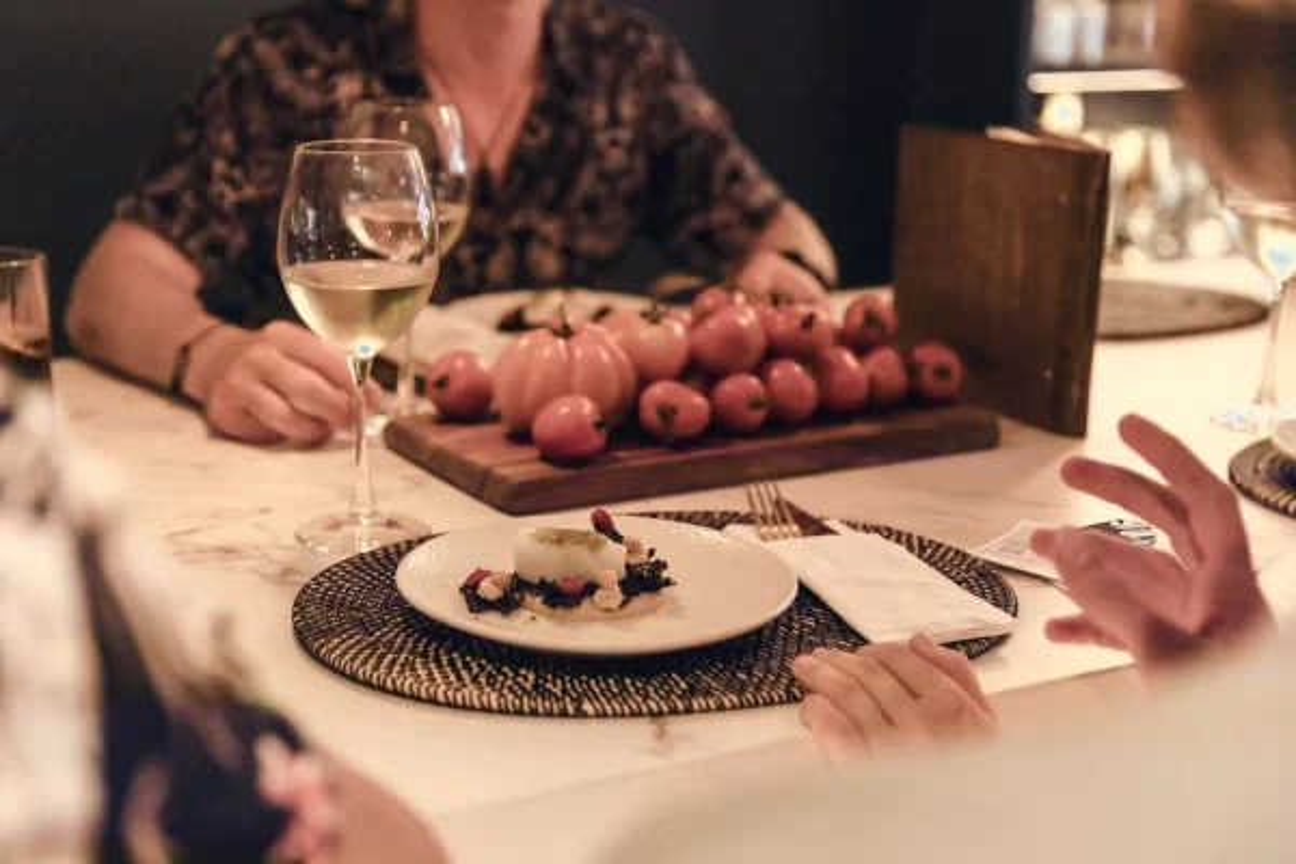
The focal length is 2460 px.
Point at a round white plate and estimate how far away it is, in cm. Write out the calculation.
Position in the image: (685, 621)
Edge pixels: (396, 586), (793, 595)
Size in pixels = √((793 − 396)² + (595 − 586)²) = 397 px
Actual size ≈ 20.3 cm
Distance = focal length × actual size ÷ size in pixels = 2460 × 20.3 ÷ 397 = 125.8 cm
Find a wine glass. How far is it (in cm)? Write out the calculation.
Position in the image: (357, 286)
Edge pixels: (361, 139), (361, 549)
Size in pixels = 549 − 139 = 410 px
Actual size ≈ 23.2 cm
Distance = focal length × actual size ÷ size in pixels = 2460 × 23.2 ÷ 410 = 139.2 cm
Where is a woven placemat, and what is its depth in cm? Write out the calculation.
Position in the image: (584, 687)
Edge pixels: (305, 649), (999, 642)
Size in pixels = √((999 − 305)² + (649 − 642)²) = 694 px
Actual size ≈ 34.0 cm
Distance = focal length × actual size ÷ size in pixels = 2460 × 34.0 ÷ 694 = 120.5 cm
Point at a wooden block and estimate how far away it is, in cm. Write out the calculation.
Position in the image: (675, 467)
Edge pixels: (394, 450), (999, 437)
Size in pixels = √((999 − 394)² + (450 − 437)²) = 605 px
Actual size ≈ 37.5 cm
Distance = focal length × actual size ÷ size in pixels = 2460 × 37.5 ÷ 605 = 152.5 cm
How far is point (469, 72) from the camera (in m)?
2.204
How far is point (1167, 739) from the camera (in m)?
0.716
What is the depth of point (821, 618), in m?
1.265
